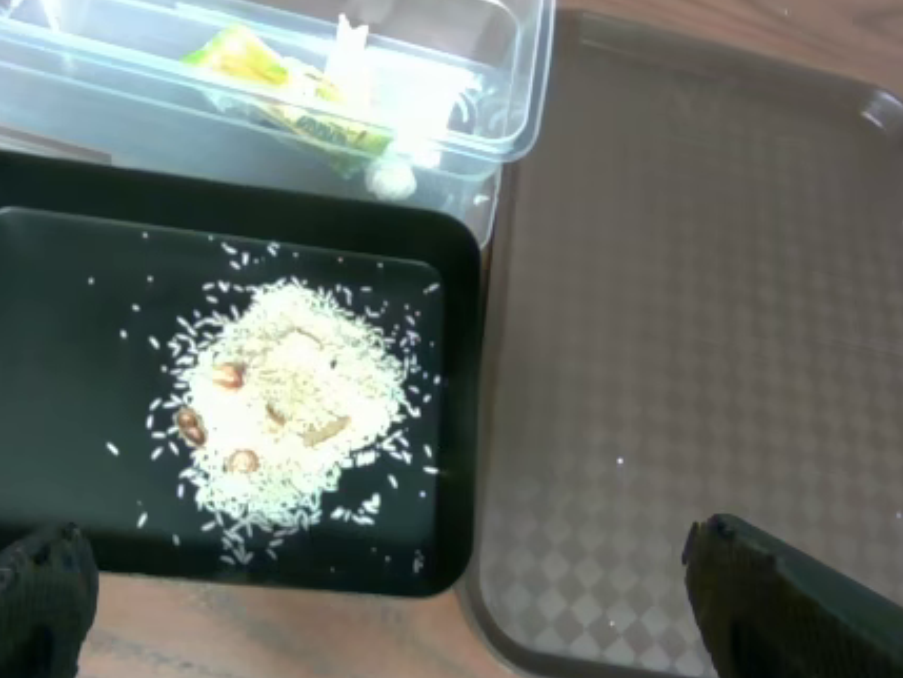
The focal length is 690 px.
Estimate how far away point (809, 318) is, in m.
0.411
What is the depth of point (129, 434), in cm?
32.7
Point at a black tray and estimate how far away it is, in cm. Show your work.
Pixel: (59, 251)
Edge pixels: (133, 571), (166, 176)
Size in the image = √((166 - 133)² + (571 - 176)²) = 396 px
Real size ≈ 19.0 cm
Distance = focal length · real size / size in the image = 690 · 19.0 / 396 = 33.1 cm
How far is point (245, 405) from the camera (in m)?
0.335
